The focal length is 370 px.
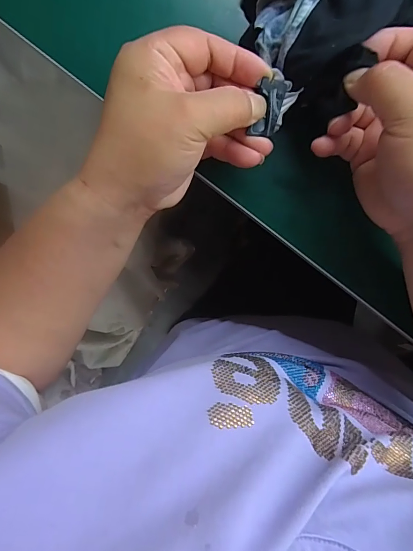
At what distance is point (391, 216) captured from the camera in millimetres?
229

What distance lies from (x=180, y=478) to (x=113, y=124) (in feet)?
0.586

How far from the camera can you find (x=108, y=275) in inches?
10.25

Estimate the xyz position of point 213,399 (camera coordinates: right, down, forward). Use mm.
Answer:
(4, 67, 196)

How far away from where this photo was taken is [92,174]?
0.668 feet

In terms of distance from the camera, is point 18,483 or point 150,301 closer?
point 18,483

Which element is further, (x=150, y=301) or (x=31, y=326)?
(x=150, y=301)

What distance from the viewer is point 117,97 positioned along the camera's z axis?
0.653 ft

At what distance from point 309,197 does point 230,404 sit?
0.551 feet

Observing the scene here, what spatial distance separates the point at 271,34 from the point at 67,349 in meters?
0.258

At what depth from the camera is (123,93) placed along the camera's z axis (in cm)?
19.7

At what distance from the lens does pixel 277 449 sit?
0.597 feet

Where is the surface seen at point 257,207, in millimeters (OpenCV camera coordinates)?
(39, -52, 281)

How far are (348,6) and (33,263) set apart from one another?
24.1cm

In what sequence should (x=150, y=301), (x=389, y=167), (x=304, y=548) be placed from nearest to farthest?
(x=304, y=548) < (x=389, y=167) < (x=150, y=301)

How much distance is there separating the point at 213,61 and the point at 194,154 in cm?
6.2

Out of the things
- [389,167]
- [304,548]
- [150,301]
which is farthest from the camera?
[150,301]

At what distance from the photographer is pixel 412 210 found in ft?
0.694

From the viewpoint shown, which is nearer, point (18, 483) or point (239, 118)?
point (18, 483)

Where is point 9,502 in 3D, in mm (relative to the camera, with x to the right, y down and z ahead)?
(-72, 83, 133)

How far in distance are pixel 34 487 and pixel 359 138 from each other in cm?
26.5

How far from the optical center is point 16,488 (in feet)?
0.451

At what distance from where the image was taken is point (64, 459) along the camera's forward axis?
0.498 feet
